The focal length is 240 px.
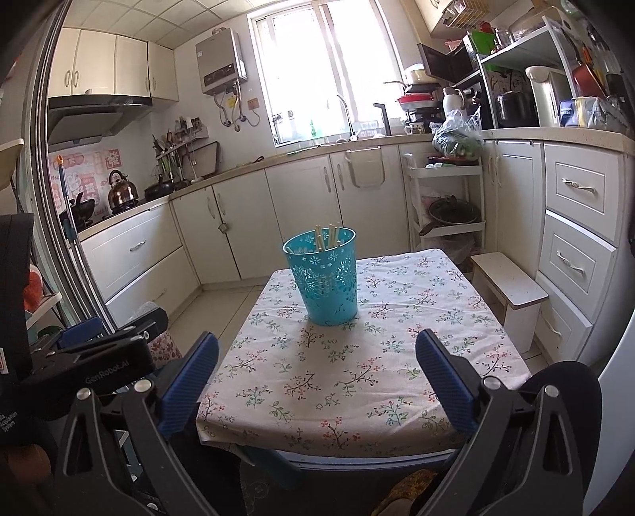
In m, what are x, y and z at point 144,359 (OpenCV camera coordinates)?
(-0.087, 0.047, 0.093)

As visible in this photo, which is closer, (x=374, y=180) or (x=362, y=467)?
(x=362, y=467)

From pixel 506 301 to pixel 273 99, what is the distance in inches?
76.91

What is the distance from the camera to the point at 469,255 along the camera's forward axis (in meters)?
1.081

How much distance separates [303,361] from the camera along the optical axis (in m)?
0.379

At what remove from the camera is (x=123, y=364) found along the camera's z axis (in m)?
0.087

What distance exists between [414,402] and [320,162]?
1.192 metres

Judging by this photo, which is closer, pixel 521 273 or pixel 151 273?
pixel 521 273

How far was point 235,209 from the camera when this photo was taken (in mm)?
1386

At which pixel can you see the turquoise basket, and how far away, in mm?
(324, 278), 403 mm

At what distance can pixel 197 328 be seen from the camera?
1.284m

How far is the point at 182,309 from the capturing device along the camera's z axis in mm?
1465

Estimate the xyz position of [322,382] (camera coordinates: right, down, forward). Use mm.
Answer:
(7, 171, 333)

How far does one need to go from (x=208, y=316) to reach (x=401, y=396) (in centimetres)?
137.4

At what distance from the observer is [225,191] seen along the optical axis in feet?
4.404

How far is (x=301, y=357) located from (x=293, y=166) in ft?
3.587

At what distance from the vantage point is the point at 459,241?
1083 mm

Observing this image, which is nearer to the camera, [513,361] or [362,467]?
[513,361]

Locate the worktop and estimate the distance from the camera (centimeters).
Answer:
(387,370), 32.4 centimeters
